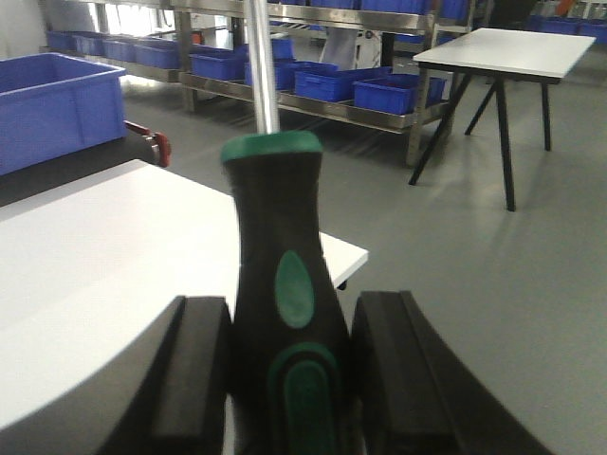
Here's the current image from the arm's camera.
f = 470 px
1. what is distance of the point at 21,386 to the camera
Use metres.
In this image, the depth of the point at 21,386 is roughly 0.570 metres.
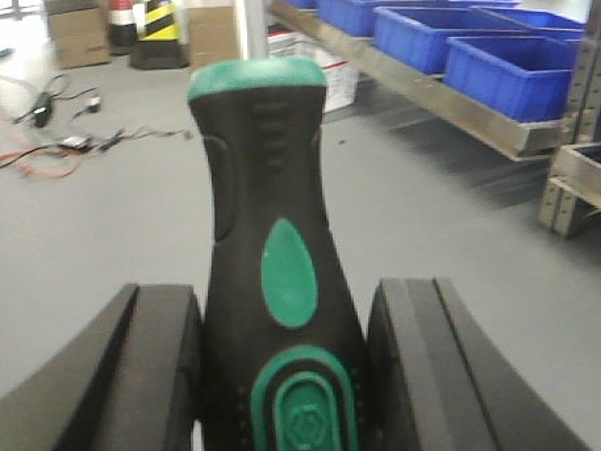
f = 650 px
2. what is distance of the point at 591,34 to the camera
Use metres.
In this image, the depth of the point at 591,34 is roughly 1.690 metres.
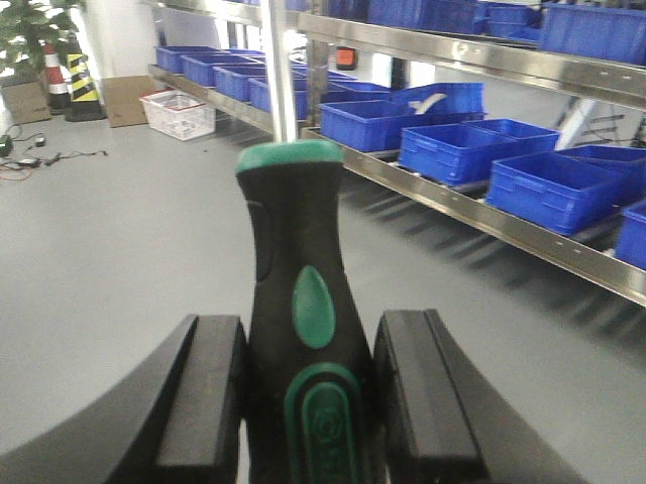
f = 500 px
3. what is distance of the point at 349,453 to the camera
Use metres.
In this image, the depth of the point at 349,453 is roughly 0.105 metres.
